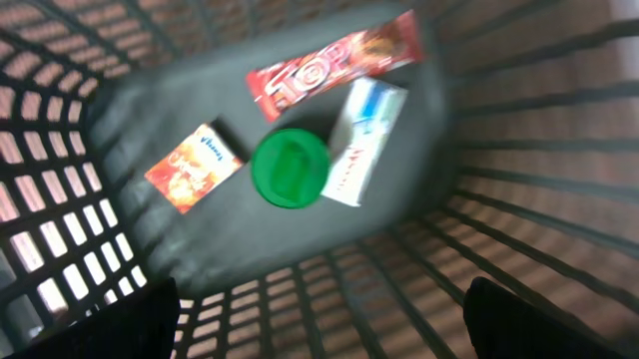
Compute the depth of the spot at pixel (369, 302) in camera coordinates. (Unit: cm)
Answer:
Close to 25.2 cm.
Compute the norm of the vector from the spot at pixel (270, 223) to the spot at pixel (163, 70). (Unit: cm)
Answer:
My estimate is 18.2 cm.
the camera and the spot at pixel (357, 172) less than 20 cm apart?
Answer:
no
Can you measure the spot at pixel (587, 287) to the spot at pixel (369, 302) (cm)?
Answer:
14.3 cm
Is the spot at pixel (593, 142) more remote from the camera than the spot at pixel (270, 223)?
Answer:
no
quick check: the spot at pixel (590, 294) or the spot at pixel (163, 70) closer to cam?
Answer:
It's the spot at pixel (590, 294).
From this vantage point, how far off is the spot at pixel (587, 287) (cm)?
Answer:
About 20.5 cm from the camera.
